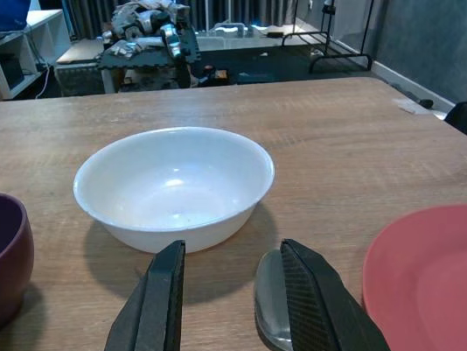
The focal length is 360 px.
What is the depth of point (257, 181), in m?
0.282
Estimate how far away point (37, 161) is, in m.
0.417
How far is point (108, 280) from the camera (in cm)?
25.7
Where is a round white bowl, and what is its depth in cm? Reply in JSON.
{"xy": [175, 185], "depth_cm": 33.6}
